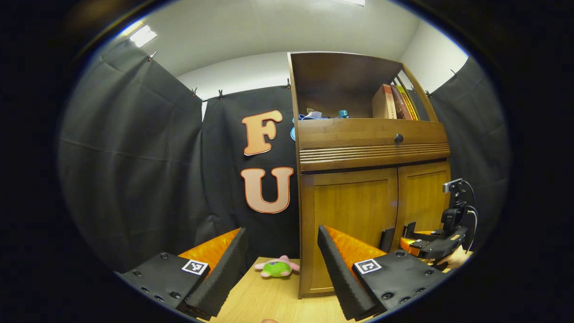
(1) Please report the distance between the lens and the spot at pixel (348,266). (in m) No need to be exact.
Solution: 0.07 metres or so.
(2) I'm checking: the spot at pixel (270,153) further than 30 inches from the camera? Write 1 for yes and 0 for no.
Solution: 1
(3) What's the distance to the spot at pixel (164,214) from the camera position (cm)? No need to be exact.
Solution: About 52 centimetres from the camera.
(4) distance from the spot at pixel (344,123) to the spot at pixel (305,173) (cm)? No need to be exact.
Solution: Roughly 19 centimetres in a straight line.
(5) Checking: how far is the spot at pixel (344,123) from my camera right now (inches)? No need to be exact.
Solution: It's about 15 inches away.
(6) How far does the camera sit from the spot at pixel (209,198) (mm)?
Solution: Roughly 871 millimetres from the viewpoint.
